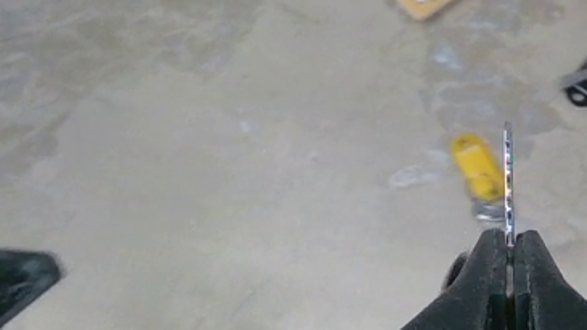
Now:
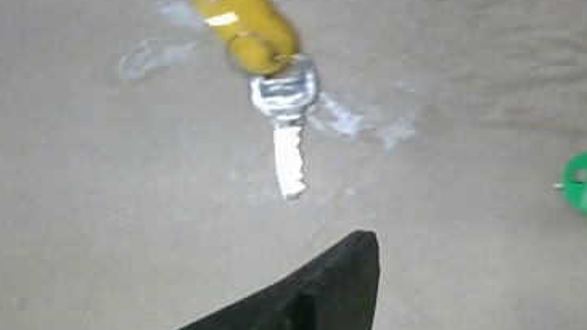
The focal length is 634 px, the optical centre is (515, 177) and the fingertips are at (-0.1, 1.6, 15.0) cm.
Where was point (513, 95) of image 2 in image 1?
out of view
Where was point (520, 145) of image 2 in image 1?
out of view
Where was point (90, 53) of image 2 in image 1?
[375, 167]
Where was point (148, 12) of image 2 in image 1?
[418, 151]
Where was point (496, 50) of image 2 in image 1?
out of view
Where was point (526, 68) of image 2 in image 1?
out of view
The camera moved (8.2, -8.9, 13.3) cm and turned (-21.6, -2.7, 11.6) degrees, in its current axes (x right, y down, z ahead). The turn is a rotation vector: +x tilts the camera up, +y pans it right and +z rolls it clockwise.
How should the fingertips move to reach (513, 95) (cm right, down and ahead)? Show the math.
Match in image 1: out of view, so can't triangulate
Depth by eye: about 23.0 cm
Right of the camera = (x - centre x) * depth / focal length = (513 - 515) * 23.0 / 634 = -0.1 cm
Down from the camera = (y - centre y) * depth / focal length = (95 - 177) * 23.0 / 634 = -3.0 cm
From the fingertips = (right, down, depth) - fingertips = (-0.1, -3.0, 23.0) - (-0.1, 1.6, 15.0) = (0.0, -4.6, 8.0) cm
Would the fingertips close on that exact spot? no
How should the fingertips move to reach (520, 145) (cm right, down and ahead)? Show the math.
Match in image 1: out of view, so can't triangulate
Depth by eye: about 23.1 cm
Right of the camera = (x - centre x) * depth / focal length = (520 - 515) * 23.1 / 634 = 0.2 cm
Down from the camera = (y - centre y) * depth / focal length = (145 - 177) * 23.1 / 634 = -1.2 cm
From the fingertips = (right, down, depth) - fingertips = (0.2, -1.2, 23.1) - (-0.1, 1.6, 15.0) = (0.3, -2.8, 8.1) cm
Would the fingertips close on that exact spot? no
